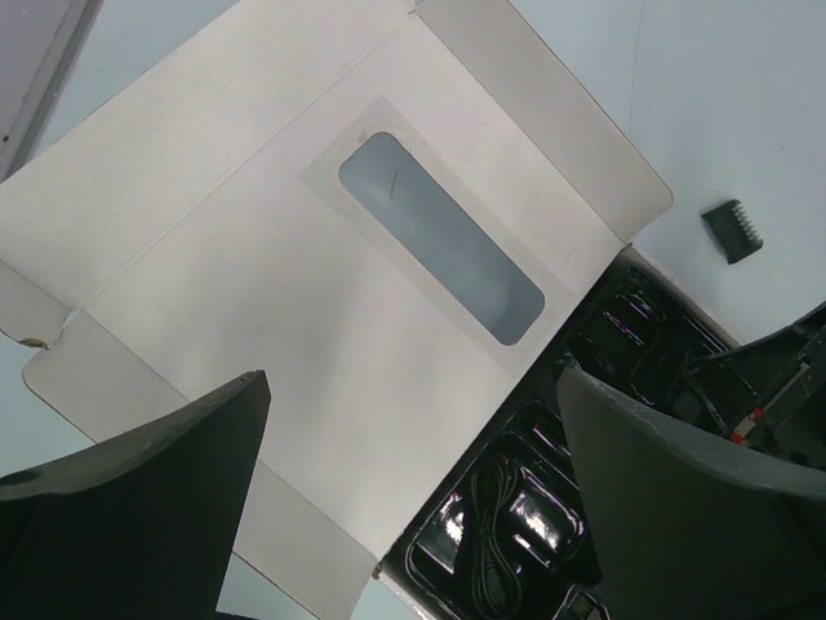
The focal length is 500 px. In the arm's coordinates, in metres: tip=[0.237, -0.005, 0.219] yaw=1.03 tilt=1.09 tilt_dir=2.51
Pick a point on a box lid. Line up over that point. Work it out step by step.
Box lid: pixel (260, 209)
Going straight down, the gripper lands at: (375, 393)
Gap right in the picture ~ -0.068 m
Gap up in the picture ~ 0.102 m
Picture right, in the arm's axes = (cos(yaw), sin(yaw)) = (cos(1.03), sin(1.03)) = (0.515, 0.857)
Picture up, in the arm's axes = (-sin(yaw), cos(yaw)) = (-0.857, 0.515)
Move = gap right * picture right + gap up * picture up = -0.068 * (0.515, 0.857) + 0.102 * (-0.857, 0.515) = (-0.122, -0.006) m
Target = tip + move = (0.237, -0.005) + (-0.122, -0.006) = (0.115, -0.011) m
Length of the move = sqrt((-0.122)**2 + (-0.006)**2) = 0.122 m
Lined up already (within 0.02 m)? 0.122 >= 0.02, so no
